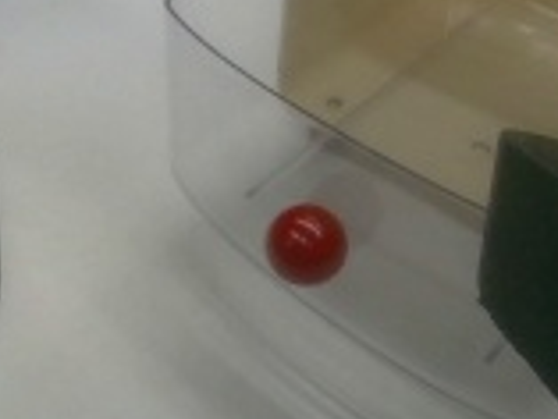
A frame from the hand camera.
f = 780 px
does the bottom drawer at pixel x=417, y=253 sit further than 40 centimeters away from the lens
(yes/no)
No.
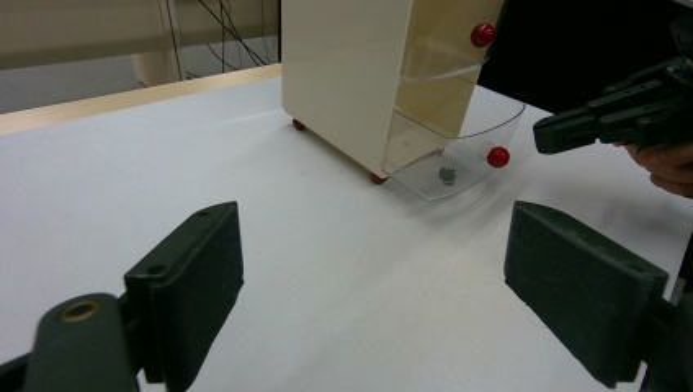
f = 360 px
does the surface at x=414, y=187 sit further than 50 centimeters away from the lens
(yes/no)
No.
